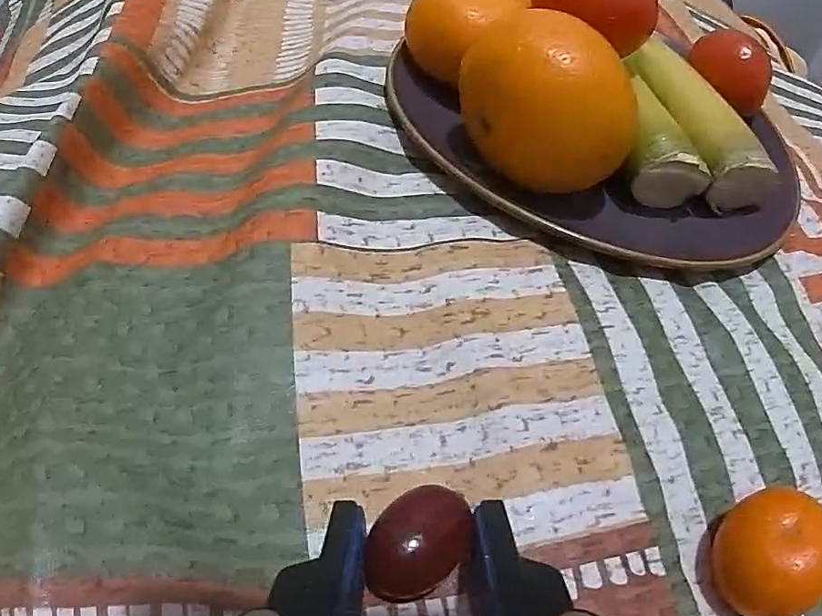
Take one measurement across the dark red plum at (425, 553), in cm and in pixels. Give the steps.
Physical size ≈ 2.0 cm
Endpoints: (383, 511), (449, 577)
Size in the image = √((449 - 383)² + (577 - 511)²) = 93 px
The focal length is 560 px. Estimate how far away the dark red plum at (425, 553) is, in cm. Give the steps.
Depth = focal length · physical size / size in the image = 560 · 2.0 / 93 = 12.0 cm
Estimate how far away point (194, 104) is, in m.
0.22
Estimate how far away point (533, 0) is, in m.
0.18
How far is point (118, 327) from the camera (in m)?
0.15
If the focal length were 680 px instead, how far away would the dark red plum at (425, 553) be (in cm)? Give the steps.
Depth = focal length · physical size / size in the image = 680 · 2.0 / 93 = 14.6 cm
